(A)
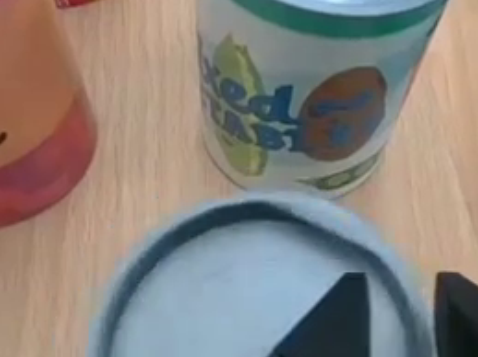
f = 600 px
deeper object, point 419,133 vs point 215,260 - Point 419,133.
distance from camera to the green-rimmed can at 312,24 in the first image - 0.120 metres.
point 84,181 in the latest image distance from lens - 0.192 metres.
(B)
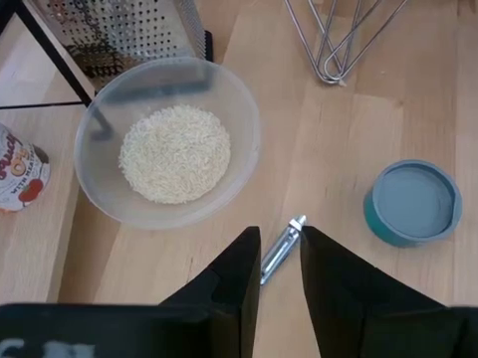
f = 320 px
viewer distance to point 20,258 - 0.246 metres.
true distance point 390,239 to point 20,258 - 0.284 metres.
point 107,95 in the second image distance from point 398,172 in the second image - 0.259 metres.
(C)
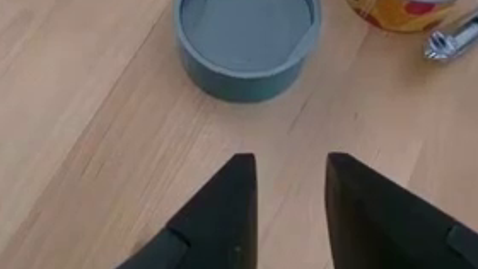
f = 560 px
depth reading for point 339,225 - 0.098 metres.
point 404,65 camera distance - 0.272 metres.
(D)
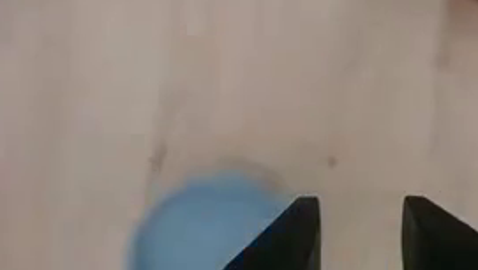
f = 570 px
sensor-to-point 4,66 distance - 0.298 metres.
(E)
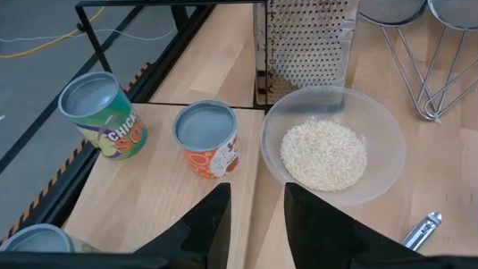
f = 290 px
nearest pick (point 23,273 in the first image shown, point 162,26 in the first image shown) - Point 23,273 in the first image shown.
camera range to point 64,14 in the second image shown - 0.265 metres.
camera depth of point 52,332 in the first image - 0.169 metres.
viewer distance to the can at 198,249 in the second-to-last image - 0.216 metres.
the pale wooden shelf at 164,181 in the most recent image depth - 0.323 metres.
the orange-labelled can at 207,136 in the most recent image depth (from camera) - 0.292 metres.
